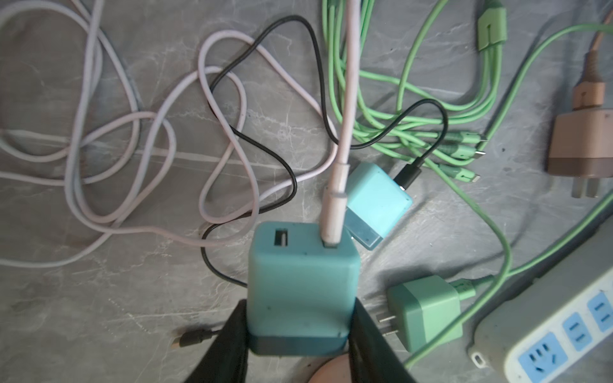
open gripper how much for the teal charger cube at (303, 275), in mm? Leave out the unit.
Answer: 39
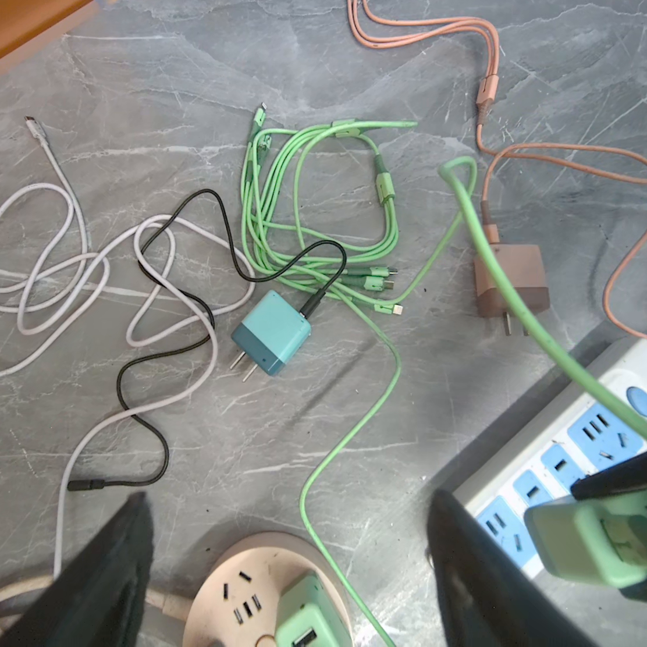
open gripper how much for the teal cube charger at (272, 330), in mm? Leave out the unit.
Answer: 41
